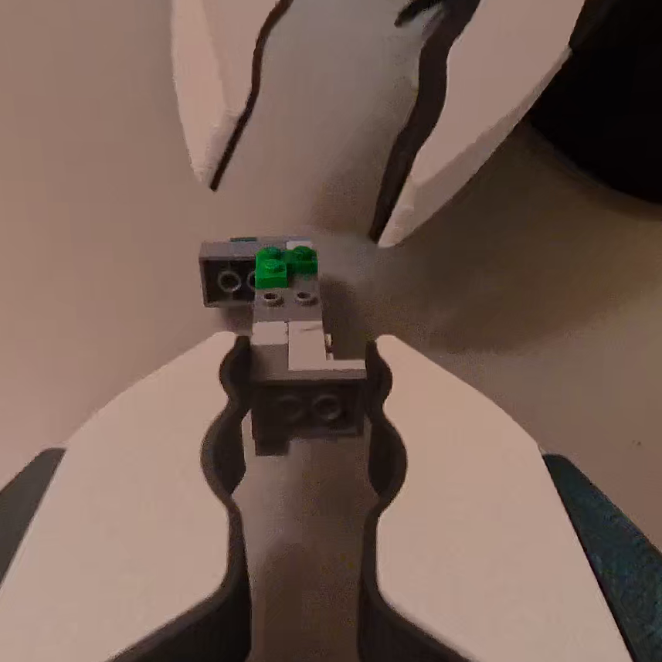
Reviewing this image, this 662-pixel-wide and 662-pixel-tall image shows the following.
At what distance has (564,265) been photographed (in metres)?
0.20

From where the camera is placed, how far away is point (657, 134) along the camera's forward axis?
8.18 inches

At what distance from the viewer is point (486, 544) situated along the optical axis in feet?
0.25

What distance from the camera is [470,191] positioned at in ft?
0.71

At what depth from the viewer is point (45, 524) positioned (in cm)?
7.6

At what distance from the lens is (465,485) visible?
0.09 meters

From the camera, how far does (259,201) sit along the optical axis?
21.3 centimetres

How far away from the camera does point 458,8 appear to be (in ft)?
0.45
